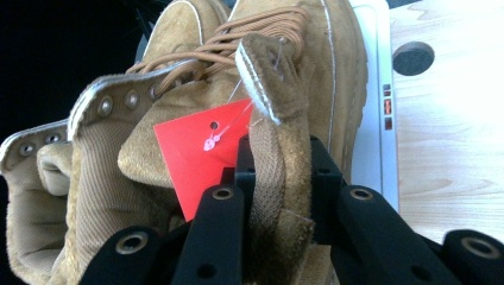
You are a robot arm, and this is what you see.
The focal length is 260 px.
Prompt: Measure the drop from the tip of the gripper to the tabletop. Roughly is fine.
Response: About 0.28 m

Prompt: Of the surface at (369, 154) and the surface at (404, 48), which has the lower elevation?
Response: The surface at (404, 48)

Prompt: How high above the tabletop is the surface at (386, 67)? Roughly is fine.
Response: About 0.16 m

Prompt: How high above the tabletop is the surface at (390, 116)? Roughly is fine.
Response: About 0.16 m

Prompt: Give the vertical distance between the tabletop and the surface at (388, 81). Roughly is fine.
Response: About 0.16 m

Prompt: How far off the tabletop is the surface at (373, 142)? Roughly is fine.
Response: About 0.16 m

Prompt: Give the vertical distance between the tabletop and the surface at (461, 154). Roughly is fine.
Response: About 0.00 m

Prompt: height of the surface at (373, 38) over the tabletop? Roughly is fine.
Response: About 0.17 m

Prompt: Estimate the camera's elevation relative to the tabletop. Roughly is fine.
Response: About 0.38 m

